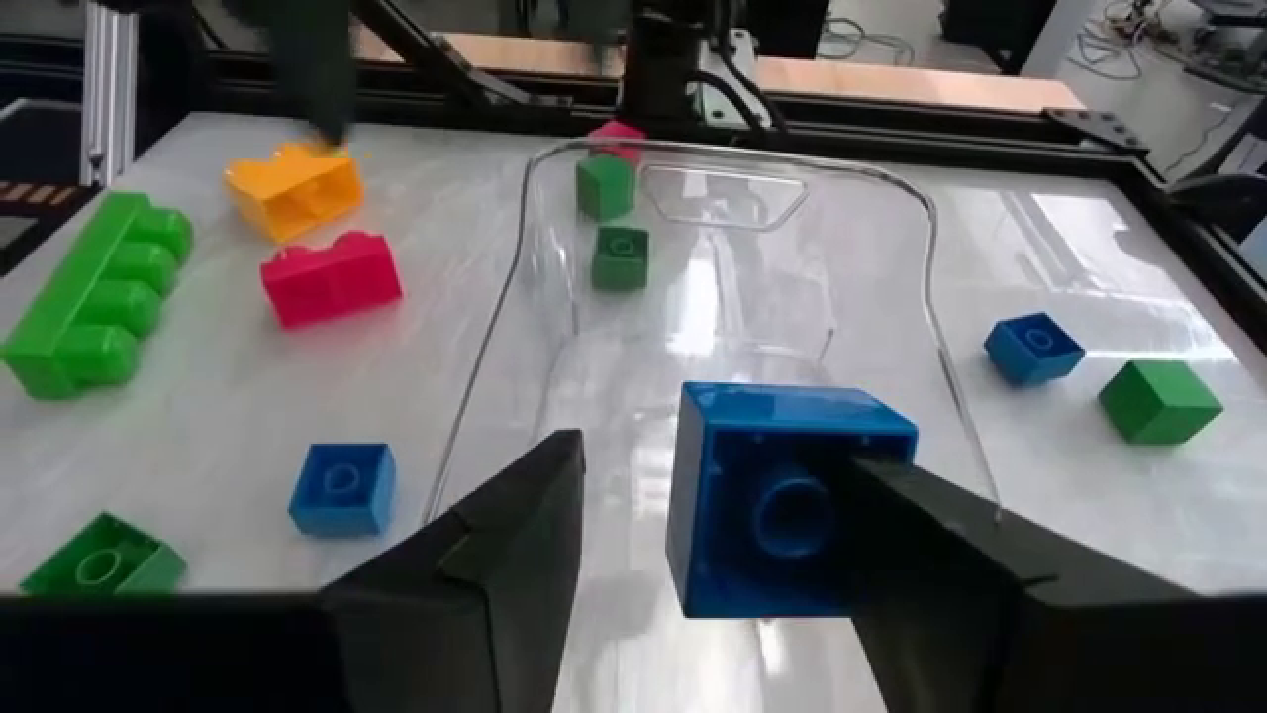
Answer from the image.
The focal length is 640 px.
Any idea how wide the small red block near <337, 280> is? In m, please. 0.036 metres or so.
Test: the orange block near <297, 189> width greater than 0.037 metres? yep
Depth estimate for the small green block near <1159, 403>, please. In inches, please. About 11.9 inches from the camera.
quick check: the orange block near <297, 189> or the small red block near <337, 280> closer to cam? The small red block, I think.
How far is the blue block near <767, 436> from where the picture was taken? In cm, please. 9.2 centimetres.
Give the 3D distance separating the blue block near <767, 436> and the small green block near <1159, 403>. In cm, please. About 31.2 centimetres.
